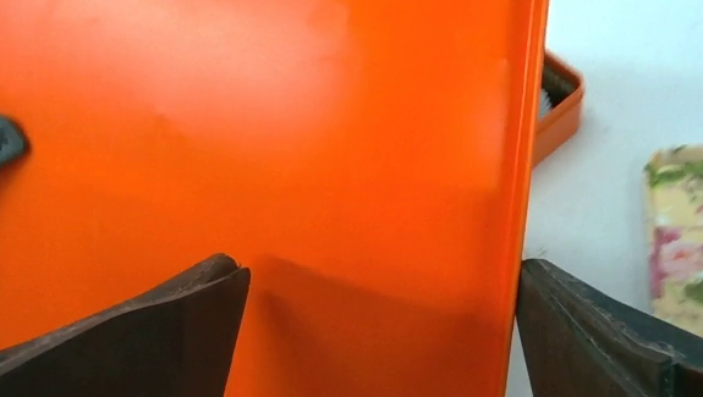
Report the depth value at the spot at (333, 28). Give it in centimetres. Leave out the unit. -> 15.0
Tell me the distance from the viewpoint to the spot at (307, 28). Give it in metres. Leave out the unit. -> 0.152
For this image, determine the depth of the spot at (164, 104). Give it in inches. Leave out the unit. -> 6.5
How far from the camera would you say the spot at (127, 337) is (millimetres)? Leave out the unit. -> 89
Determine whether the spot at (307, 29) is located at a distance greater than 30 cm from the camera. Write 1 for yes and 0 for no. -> 0
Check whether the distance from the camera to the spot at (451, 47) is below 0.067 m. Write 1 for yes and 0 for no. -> 0
